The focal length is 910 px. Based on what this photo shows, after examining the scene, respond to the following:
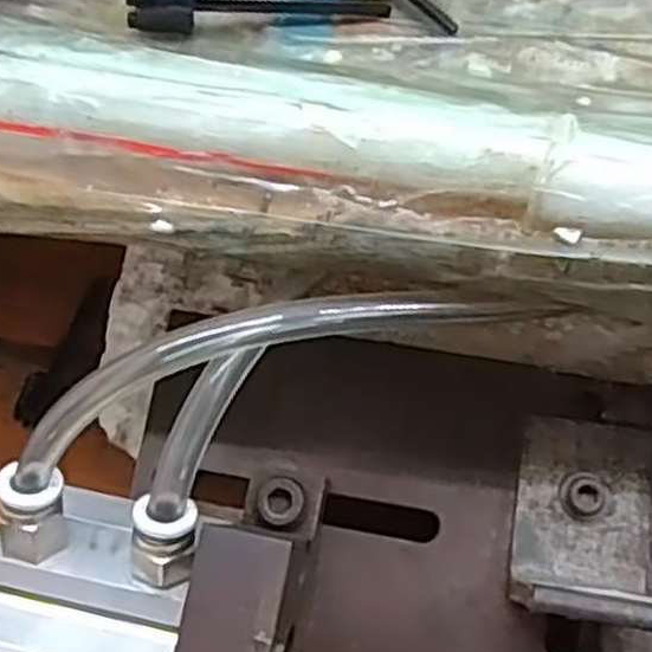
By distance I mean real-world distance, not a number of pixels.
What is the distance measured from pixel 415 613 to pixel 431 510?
28 mm

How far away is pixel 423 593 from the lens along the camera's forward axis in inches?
9.84

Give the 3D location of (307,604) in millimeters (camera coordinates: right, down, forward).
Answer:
(-5, 76, 249)

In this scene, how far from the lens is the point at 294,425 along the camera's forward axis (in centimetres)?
26.5

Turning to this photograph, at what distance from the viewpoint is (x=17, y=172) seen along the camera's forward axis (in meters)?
0.200

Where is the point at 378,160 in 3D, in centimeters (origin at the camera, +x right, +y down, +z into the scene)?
(1.1, -3.4, 18.6)

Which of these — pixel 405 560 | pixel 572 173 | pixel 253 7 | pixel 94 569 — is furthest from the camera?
pixel 405 560

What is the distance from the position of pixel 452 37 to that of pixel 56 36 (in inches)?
3.68

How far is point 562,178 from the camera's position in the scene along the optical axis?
181 millimetres

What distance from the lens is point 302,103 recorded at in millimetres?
187

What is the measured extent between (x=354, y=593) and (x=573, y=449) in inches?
2.81

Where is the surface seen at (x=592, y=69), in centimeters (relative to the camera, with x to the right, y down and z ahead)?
(6.2, -6.0, 21.2)

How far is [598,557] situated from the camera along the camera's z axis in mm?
245

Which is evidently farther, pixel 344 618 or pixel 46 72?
pixel 344 618

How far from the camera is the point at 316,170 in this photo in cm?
19.1

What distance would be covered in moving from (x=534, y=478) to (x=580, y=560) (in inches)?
0.95

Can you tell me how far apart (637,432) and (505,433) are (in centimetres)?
3.5

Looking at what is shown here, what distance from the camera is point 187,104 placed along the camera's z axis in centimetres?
19.1

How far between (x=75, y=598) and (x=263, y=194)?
3.84 inches

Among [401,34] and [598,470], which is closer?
[401,34]

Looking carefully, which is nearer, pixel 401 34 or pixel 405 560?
pixel 401 34

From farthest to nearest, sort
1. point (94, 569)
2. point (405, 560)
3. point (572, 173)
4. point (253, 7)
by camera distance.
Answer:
1. point (405, 560)
2. point (253, 7)
3. point (94, 569)
4. point (572, 173)

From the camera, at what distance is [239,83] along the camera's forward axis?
191 mm
